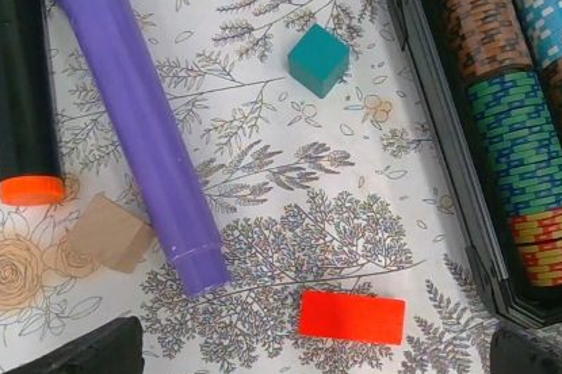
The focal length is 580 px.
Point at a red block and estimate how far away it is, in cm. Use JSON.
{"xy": [343, 317], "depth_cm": 30.7}
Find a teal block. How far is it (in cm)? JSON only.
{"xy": [318, 57], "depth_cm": 31.5}
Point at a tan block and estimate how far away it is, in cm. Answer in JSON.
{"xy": [111, 236], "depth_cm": 29.9}
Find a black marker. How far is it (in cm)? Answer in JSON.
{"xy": [7, 84], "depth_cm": 31.0}
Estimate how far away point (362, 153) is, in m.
0.334
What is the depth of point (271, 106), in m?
0.338
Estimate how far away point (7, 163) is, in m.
0.308
